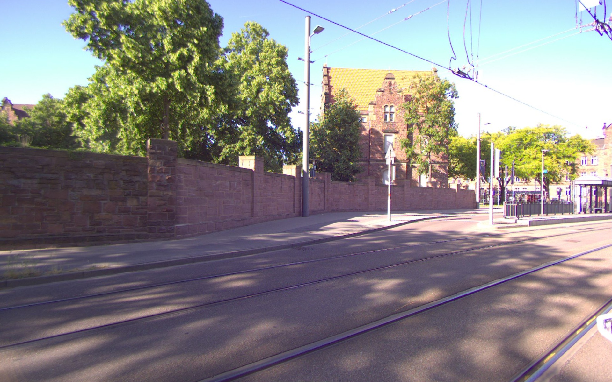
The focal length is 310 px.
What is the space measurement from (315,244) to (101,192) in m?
5.89

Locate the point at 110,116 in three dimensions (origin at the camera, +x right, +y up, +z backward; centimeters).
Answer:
(-1057, 396, -1677)

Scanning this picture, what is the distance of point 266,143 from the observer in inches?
1292

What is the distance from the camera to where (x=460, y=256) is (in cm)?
781

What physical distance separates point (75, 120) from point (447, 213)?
24.3 m

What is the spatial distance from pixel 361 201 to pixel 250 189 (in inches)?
508

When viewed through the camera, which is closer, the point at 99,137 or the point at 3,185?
the point at 3,185

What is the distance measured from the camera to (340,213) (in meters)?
19.2

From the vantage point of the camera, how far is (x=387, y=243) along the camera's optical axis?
9.66 metres

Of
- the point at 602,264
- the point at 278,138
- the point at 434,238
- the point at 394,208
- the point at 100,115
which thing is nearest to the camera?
the point at 602,264

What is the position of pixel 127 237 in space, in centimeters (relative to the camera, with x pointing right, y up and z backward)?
(-489, -116, -849)

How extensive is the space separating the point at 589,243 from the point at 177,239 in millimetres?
12707

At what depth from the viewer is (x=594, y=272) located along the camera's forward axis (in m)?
6.25

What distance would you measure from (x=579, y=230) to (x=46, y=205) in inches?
758

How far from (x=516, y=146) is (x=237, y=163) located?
53475mm

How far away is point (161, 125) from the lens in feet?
57.4

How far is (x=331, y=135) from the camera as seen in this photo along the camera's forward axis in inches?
1034

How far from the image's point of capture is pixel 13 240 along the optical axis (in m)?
7.19

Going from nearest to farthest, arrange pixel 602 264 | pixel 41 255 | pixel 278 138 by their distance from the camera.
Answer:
pixel 41 255 → pixel 602 264 → pixel 278 138

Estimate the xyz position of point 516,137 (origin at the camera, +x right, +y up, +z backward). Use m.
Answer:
(33.22, 8.54, -50.19)

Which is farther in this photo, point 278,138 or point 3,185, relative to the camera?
point 278,138

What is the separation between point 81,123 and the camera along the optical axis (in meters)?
17.0

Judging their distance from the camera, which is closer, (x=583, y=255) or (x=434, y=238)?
(x=583, y=255)
